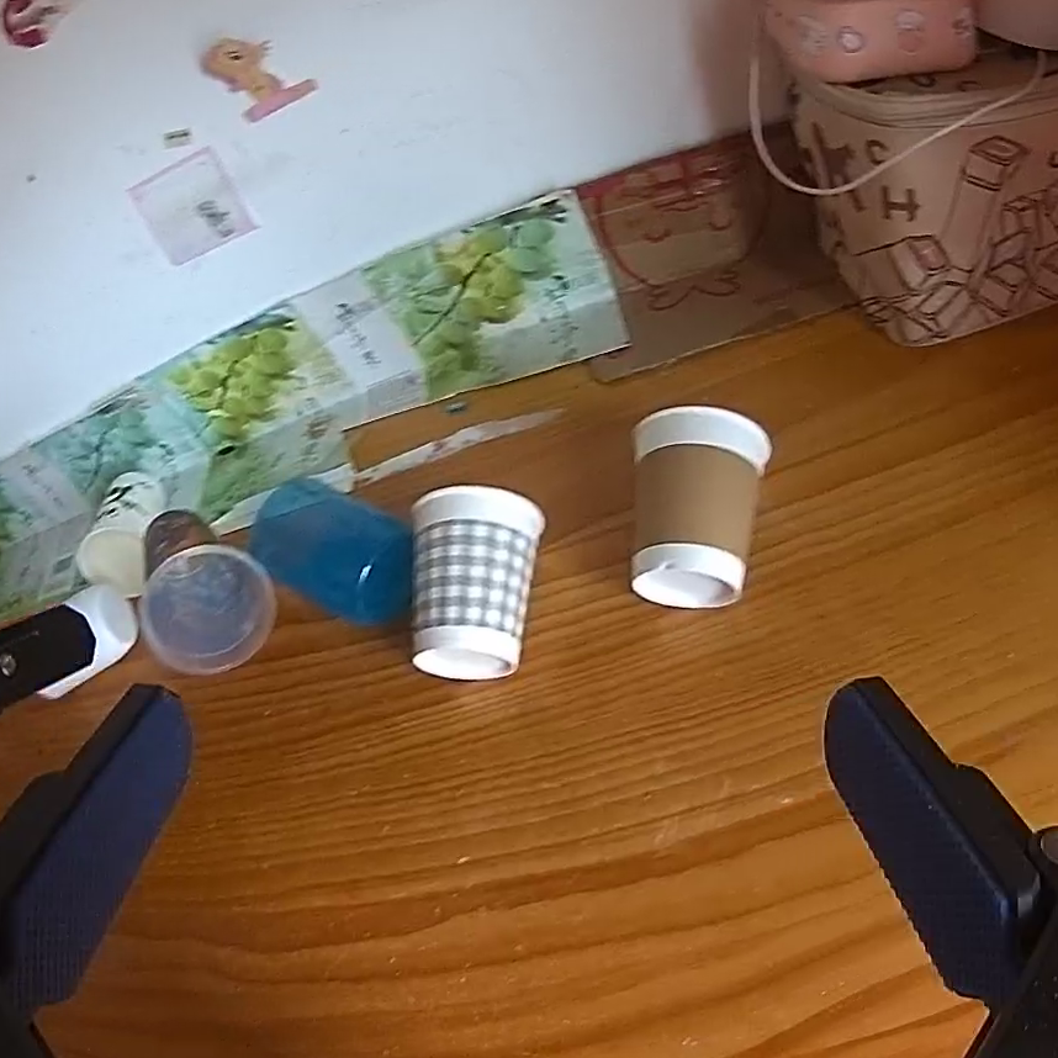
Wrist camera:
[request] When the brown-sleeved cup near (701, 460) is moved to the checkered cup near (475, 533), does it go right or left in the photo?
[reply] left
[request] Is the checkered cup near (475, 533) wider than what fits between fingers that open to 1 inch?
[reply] yes
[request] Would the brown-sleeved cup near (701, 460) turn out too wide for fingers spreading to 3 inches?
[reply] no
